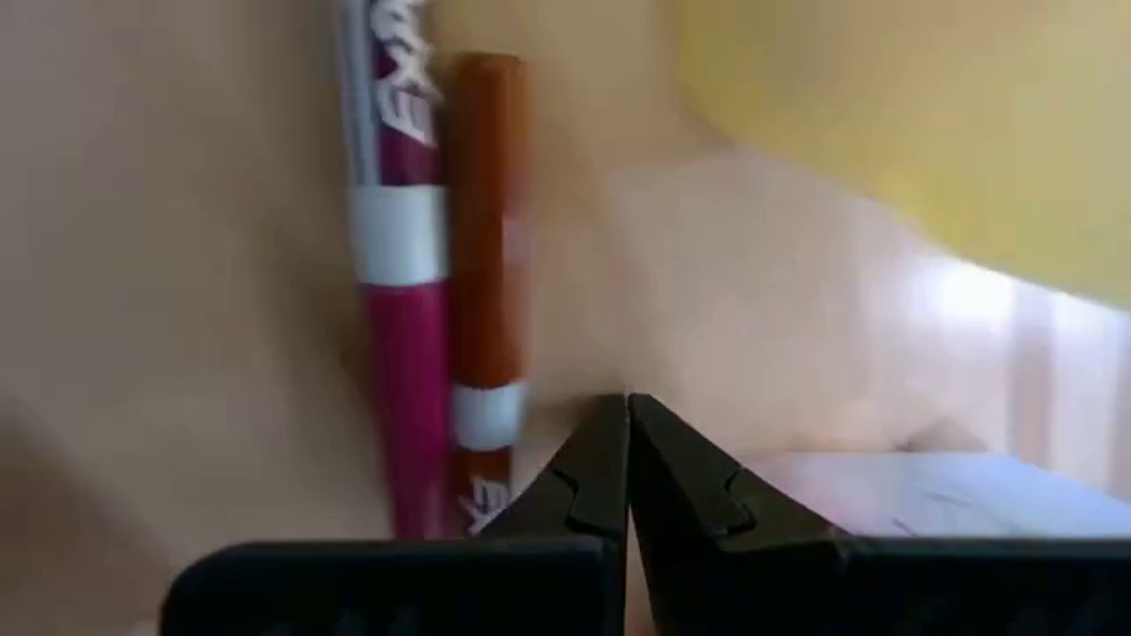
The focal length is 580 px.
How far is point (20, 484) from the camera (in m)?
0.076
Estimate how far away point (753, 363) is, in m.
0.110
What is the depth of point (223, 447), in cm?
8.3
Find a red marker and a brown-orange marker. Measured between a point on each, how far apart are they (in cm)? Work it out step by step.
Red marker: pixel (391, 96), depth ≈ 7.0 cm
Brown-orange marker: pixel (488, 85), depth ≈ 7.4 cm
Difference in the image plane ≈ 1.2 cm
Depth difference = 7.4 - 7.0 = 0.4 cm
Straight-line distance = sqrt(difference in the image plane^2 + depth difference^2) = sqrt(1.2^2 + 0.4^2) = 1.3 cm
